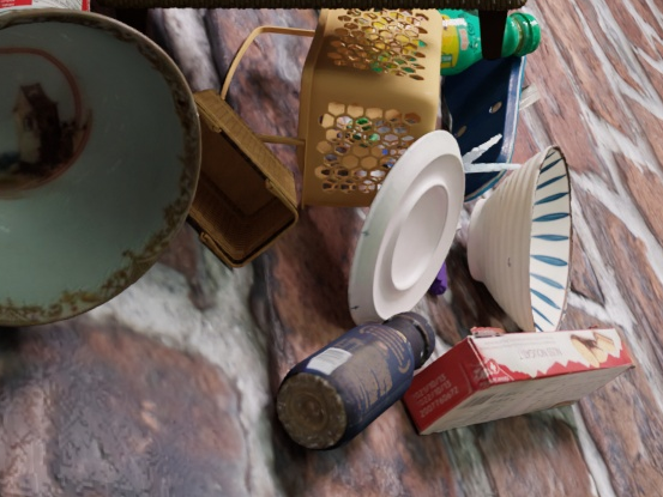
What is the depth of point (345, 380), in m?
0.69
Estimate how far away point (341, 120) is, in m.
0.81
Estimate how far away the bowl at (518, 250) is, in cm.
98.5
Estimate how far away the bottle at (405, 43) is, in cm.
107.2
